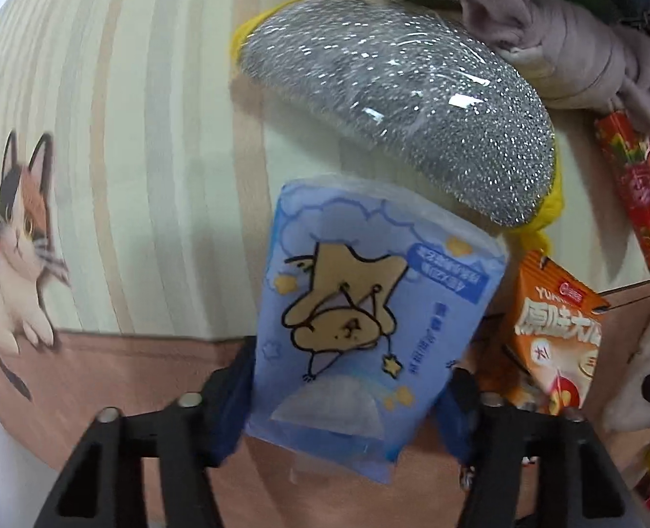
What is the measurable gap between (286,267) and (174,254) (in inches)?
2.73

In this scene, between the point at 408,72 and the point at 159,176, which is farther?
the point at 159,176

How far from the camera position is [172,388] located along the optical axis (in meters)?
0.141

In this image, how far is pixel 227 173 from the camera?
0.369ft

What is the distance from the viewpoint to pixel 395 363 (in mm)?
88

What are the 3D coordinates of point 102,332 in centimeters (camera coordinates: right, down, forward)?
(-13.2, 4.1, 13.8)

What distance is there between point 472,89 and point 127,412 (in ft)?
0.810

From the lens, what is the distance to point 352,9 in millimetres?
70

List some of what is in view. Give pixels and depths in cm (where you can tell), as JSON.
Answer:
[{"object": "blue tissue pack", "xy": [366, 315], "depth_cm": 8.5}, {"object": "red patterned packet", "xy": [648, 179]}, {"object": "rolled grey cloth", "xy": [575, 47]}, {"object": "orange snack packet", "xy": [556, 335], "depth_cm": 9.6}]

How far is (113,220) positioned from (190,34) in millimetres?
97

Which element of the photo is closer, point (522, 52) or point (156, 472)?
point (522, 52)

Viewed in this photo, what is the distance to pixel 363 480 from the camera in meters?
0.148

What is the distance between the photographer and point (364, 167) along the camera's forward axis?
0.352ft

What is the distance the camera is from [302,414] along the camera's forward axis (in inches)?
3.75

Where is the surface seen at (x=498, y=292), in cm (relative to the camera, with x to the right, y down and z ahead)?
(7.6, 1.3, 11.5)

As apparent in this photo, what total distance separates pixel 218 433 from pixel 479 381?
113 mm

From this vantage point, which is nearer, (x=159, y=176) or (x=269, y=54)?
(x=269, y=54)

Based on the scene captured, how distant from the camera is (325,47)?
0.241 ft
